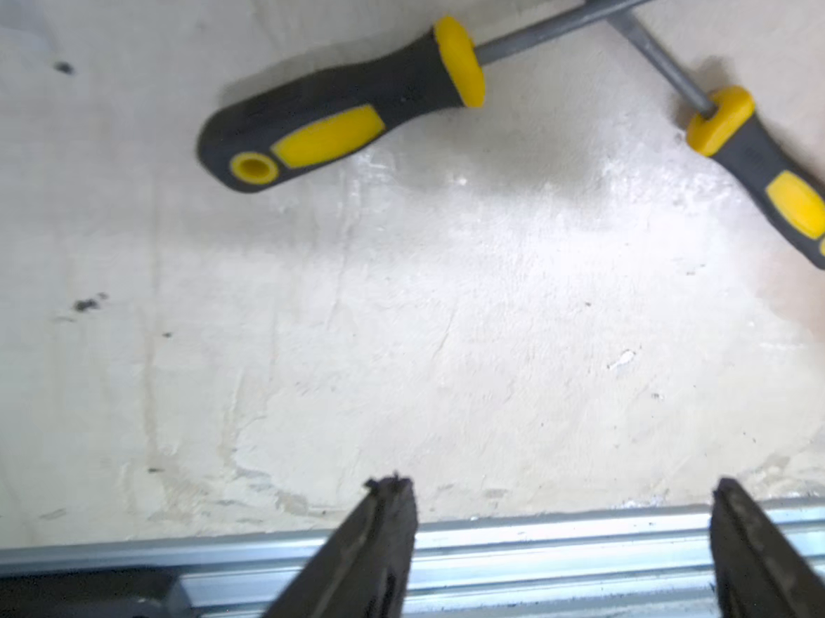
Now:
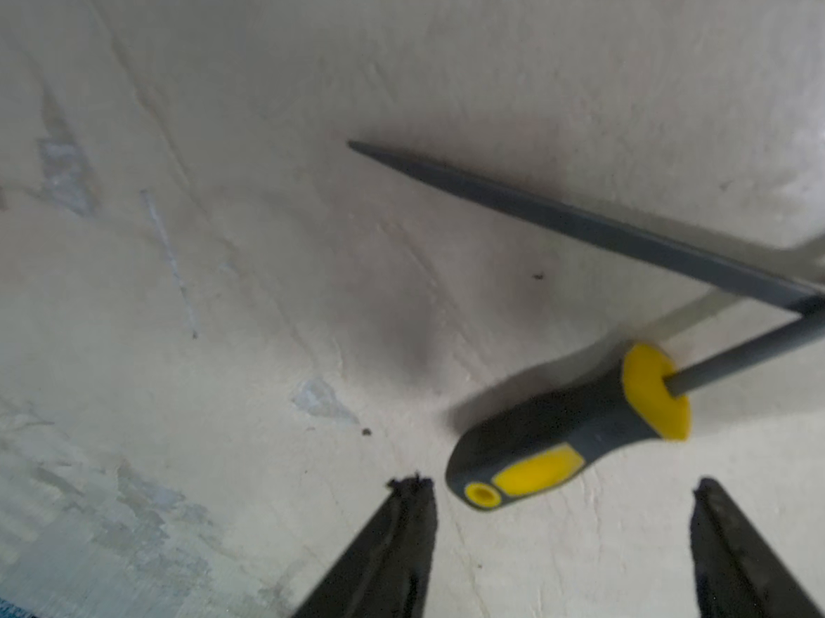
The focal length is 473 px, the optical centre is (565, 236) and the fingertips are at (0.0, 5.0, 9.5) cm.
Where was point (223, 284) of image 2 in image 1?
out of view
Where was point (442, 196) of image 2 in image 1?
out of view
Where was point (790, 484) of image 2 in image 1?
[533, 227]
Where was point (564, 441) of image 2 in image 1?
[367, 101]
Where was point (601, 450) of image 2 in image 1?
[403, 116]
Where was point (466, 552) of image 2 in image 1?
[154, 309]
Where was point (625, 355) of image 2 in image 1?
[435, 24]
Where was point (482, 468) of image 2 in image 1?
[260, 132]
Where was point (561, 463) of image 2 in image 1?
[359, 126]
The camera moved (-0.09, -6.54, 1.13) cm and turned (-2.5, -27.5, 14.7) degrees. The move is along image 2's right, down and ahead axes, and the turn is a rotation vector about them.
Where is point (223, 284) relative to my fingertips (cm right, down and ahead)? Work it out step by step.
Same point in image 1: out of view, so can't triangulate
Estimated depth ~ 10.1 cm
Right of the camera = (x - centre x) * depth / focal length = (223 - 565) * 10.1 / 473 = -7.3 cm
Down from the camera = (y - centre y) * depth / focal length = (284 - 236) * 10.1 / 473 = 1.0 cm
Offset = (right, down, depth) - fingertips = (-7.3, 1.0, 10.1) - (0.0, 5.0, 9.5) = (-7.3, -4.0, 0.6) cm
Between the fingers? no
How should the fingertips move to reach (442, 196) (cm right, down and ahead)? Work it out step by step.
Same point in image 1: out of view, so can't triangulate
Estimated depth ~ 8.0 cm
Right of the camera = (x - centre x) * depth / focal length = (442 - 565) * 8.0 / 473 = -2.1 cm
Down from the camera = (y - centre y) * depth / focal length = (196 - 236) * 8.0 / 473 = -0.7 cm
Offset = (right, down, depth) - fingertips = (-2.1, -0.7, 8.0) - (0.0, 5.0, 9.5) = (-2.1, -5.7, -1.5) cm
Between the fingers? no
